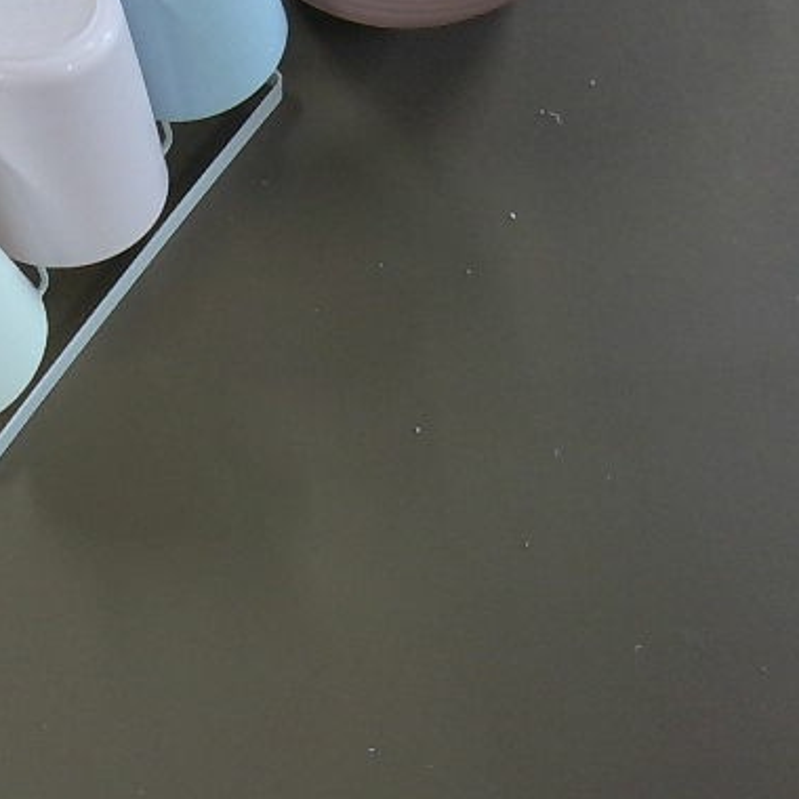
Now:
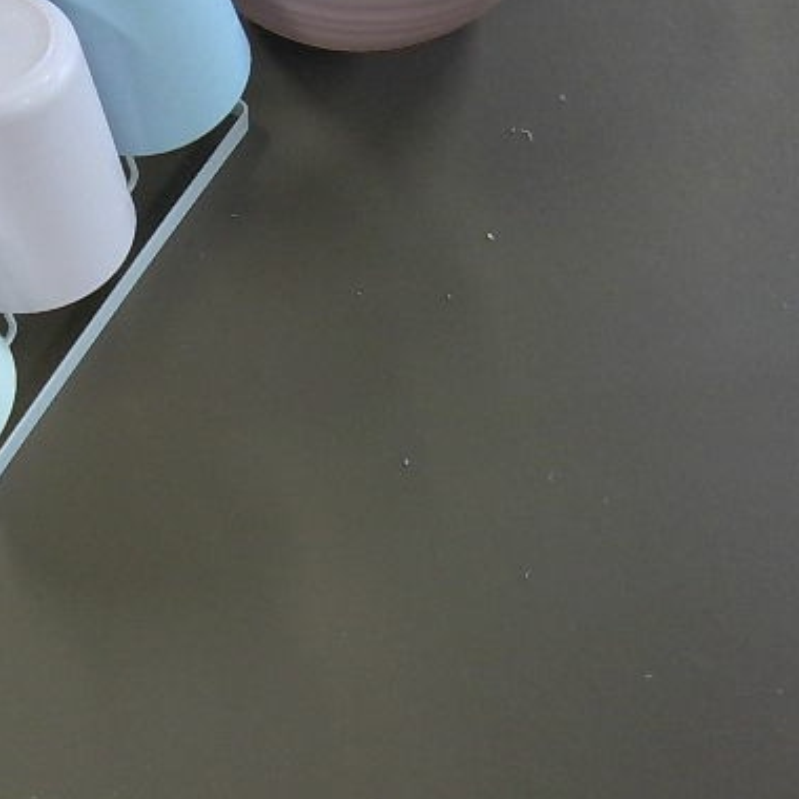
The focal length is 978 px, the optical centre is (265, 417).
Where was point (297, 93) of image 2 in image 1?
[331, 65]
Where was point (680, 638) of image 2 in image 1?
[668, 614]
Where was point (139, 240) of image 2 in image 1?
[171, 202]
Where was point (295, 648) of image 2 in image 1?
[298, 601]
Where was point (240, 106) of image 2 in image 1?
[275, 76]
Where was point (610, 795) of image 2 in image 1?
[590, 758]
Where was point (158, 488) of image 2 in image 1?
[176, 443]
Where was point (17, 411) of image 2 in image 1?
[47, 360]
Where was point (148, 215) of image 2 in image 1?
[180, 178]
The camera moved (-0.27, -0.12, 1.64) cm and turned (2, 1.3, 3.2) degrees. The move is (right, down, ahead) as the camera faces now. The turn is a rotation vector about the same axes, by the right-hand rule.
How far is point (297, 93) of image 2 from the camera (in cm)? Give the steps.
In image 1: (331, 65)
Lens distortion: small
Without the rotation = (331, 65) rotated by (-2, -1.3, -3.2) degrees = (290, 101)
Shift in y = 101 - 93 = 8 px, too small to triangulate
Depth ≈ 45.6 cm
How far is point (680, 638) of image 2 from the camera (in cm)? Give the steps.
In image 1: (668, 614)
Lens distortion: small
Without the rotation = (668, 614) rotated by (-2, -1.3, -3.2) degrees = (656, 626)
Shift in x = 656 - 680 = -24 px
Pixels from centre = 656 - 265 = 391 px
Depth = (focal length × move right - pixels from centre × move ahead) / shift = (978 × (-0.27) - 391 × 1.64) / (-24) = (-264.06 - 641.24) / (-24) = -905.3 / (-24) = 37.7 cm
